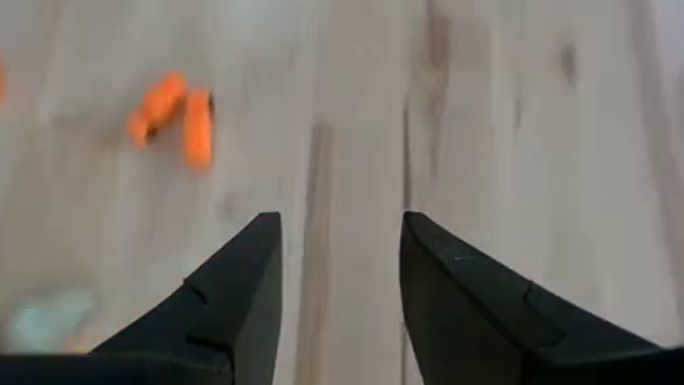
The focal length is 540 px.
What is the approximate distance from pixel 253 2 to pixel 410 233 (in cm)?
20.7

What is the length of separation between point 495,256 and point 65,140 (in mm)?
201

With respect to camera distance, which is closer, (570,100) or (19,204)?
(19,204)

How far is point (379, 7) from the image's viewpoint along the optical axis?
0.901 feet

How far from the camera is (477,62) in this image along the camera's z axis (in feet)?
0.89

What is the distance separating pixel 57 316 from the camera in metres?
0.21

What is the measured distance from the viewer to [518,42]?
27.7cm

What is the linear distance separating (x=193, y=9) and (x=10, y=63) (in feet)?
0.30

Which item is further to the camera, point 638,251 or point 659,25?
point 659,25

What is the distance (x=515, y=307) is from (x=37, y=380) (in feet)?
0.18

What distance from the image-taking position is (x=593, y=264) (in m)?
0.25

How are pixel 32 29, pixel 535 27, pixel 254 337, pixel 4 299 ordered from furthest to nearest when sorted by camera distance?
pixel 535 27, pixel 32 29, pixel 4 299, pixel 254 337

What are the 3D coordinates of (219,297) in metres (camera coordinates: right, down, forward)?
(-0.016, 0.014, 0.071)

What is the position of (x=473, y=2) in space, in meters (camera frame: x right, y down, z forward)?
(0.068, -0.099, 0.281)

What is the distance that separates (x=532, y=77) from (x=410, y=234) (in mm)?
203

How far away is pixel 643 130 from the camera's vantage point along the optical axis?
271 millimetres

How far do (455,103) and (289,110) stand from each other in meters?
0.08

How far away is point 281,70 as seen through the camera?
0.853 ft

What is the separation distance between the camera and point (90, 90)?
0.25 meters

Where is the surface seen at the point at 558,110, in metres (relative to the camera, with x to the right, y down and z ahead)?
(0.105, -0.040, 0.269)

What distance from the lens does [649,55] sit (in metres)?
0.28

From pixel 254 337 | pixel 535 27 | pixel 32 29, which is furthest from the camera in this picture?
pixel 535 27
